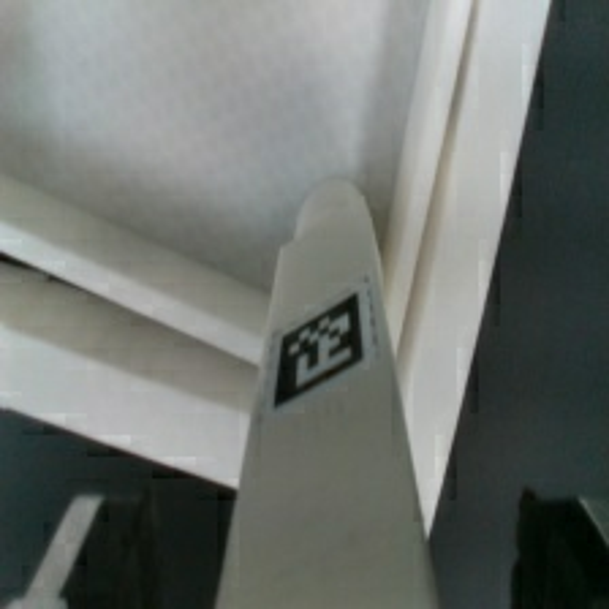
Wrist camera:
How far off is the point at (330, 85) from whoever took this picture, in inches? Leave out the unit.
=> 6.5
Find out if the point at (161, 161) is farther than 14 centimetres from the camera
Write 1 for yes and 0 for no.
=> 1
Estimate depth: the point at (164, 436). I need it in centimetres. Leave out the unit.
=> 16.8
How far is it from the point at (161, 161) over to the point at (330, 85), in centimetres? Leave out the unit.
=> 6.9
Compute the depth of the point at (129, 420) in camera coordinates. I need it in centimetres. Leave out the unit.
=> 16.7
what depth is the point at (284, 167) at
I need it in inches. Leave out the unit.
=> 6.8
